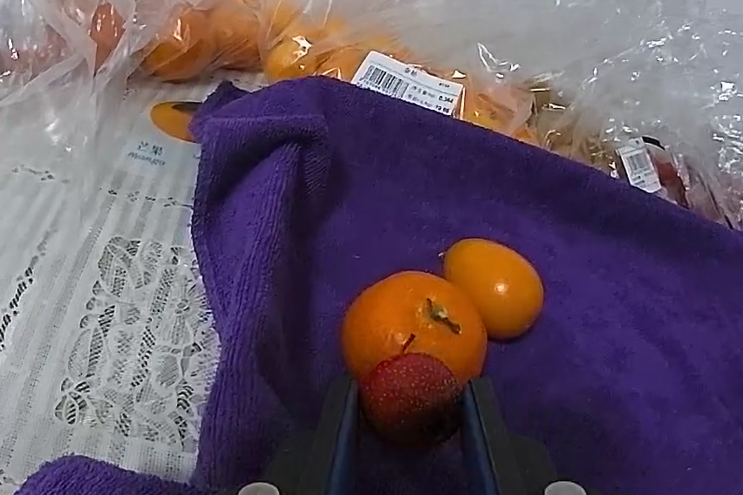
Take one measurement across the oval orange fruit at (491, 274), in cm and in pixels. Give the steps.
Actual size ≈ 4.0 cm
Endpoints: (465, 239), (530, 327)
Size in pixels = √((530 − 465)² + (327 − 239)²) = 109 px
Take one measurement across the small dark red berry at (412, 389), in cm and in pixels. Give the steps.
Actual size ≈ 2.1 cm
Endpoints: (378, 433), (436, 359)
Size in pixels = √((436 − 378)² + (433 − 359)²) = 94 px
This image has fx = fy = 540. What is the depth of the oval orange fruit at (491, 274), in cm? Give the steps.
Depth = focal length × actual size ÷ size in pixels = 540 × 4.0 ÷ 109 = 19.8 cm
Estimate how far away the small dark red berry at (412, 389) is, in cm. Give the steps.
Depth = focal length × actual size ÷ size in pixels = 540 × 2.1 ÷ 94 = 12.1 cm
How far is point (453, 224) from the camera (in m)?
0.245
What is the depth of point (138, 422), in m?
0.129
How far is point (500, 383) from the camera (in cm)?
18.3
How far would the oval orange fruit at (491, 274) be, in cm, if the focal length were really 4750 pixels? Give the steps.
Depth = focal length × actual size ÷ size in pixels = 4750 × 4.0 ÷ 109 = 174.3 cm
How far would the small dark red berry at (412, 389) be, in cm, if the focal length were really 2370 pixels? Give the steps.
Depth = focal length × actual size ÷ size in pixels = 2370 × 2.1 ÷ 94 = 52.9 cm
